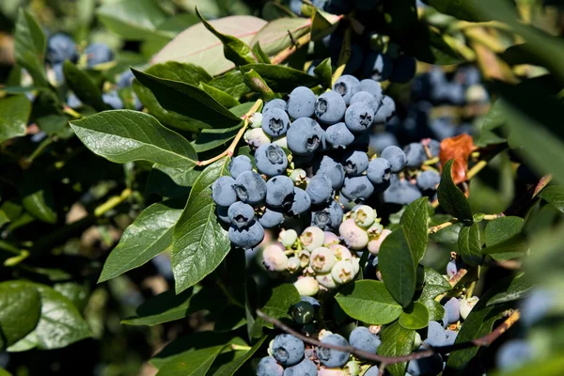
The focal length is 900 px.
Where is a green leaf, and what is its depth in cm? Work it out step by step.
Position in the image: (199, 232)
Endpoints: (187, 288), (215, 162)
Span in the image = sqrt((215 - 187)**2 + (288 - 162)**2) = 129 px
Physical span ~ 5.7 cm
Depth = focal length * physical span / span in the image = 900 * 5.7 / 129 = 39.8 cm
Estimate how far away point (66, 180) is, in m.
0.565
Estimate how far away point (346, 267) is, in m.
0.391
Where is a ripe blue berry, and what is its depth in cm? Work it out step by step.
Position in the image: (305, 136)
Endpoints: (290, 149), (318, 124)
Span in the image = sqrt((318 - 290)**2 + (149 - 124)**2) = 38 px
Physical span ~ 1.6 cm
Depth = focal length * physical span / span in the image = 900 * 1.6 / 38 = 37.9 cm
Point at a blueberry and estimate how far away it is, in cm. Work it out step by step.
Position in the image: (246, 235)
Endpoints: (229, 238), (263, 233)
Span in the image = sqrt((263 - 229)**2 + (238 - 233)**2) = 34 px
Physical span ~ 1.5 cm
Depth = focal length * physical span / span in the image = 900 * 1.5 / 34 = 39.7 cm
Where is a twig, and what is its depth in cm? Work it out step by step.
Position in the image: (399, 358)
Endpoints: (257, 313), (509, 328)
Span in the image = sqrt((509 - 257)**2 + (328 - 313)**2) = 252 px
Physical span ~ 9.7 cm
Depth = focal length * physical span / span in the image = 900 * 9.7 / 252 = 34.6 cm
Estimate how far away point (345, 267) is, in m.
0.391
